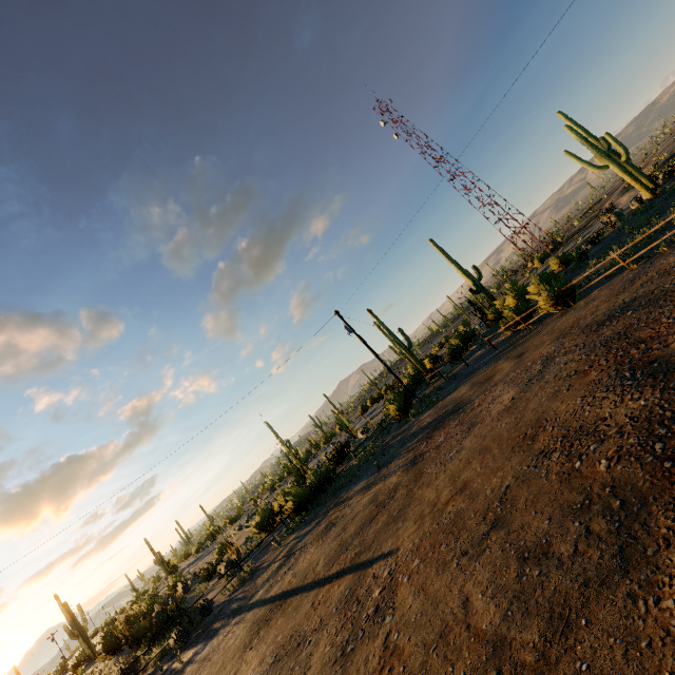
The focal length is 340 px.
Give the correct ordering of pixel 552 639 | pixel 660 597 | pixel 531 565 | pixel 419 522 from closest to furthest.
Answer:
pixel 660 597
pixel 552 639
pixel 531 565
pixel 419 522

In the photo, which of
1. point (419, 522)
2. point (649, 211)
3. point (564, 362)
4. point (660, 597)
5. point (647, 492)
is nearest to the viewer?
point (660, 597)

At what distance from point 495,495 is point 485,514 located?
44 cm

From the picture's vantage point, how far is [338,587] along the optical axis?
7.48 m

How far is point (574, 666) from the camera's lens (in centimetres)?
274

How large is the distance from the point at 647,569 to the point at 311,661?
18.2 ft

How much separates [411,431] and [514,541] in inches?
486

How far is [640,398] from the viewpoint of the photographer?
16.2 feet

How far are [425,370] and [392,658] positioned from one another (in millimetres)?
29719

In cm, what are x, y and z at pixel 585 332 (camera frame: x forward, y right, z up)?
(954, 702, 13)

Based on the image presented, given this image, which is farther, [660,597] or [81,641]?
[81,641]

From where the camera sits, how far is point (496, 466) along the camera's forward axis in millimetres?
6668

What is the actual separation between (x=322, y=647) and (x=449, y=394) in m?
13.5

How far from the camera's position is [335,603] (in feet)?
22.7

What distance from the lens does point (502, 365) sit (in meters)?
14.6

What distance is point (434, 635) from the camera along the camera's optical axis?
4164 millimetres

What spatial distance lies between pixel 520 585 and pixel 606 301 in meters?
10.8

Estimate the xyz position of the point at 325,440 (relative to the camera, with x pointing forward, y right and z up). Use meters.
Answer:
(73.88, -2.65, -22.51)

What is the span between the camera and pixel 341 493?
54.3 feet

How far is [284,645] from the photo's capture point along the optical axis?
23.2 feet

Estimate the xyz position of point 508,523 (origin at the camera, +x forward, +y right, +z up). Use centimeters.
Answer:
(489, 248, -270)

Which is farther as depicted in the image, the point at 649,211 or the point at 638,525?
the point at 649,211

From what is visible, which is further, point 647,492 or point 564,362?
point 564,362
